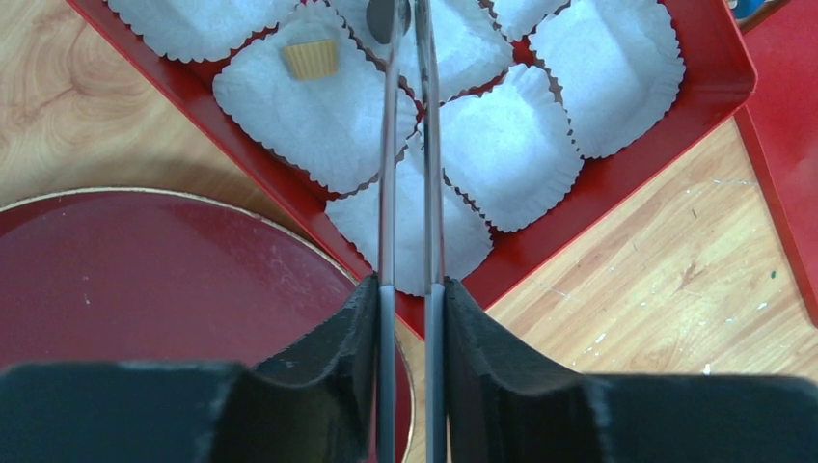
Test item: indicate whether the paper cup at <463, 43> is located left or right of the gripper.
right
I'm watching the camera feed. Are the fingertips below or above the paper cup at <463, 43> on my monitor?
below
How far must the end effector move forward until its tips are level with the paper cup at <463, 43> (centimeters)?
12.8
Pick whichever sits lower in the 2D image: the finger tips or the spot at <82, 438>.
the spot at <82, 438>
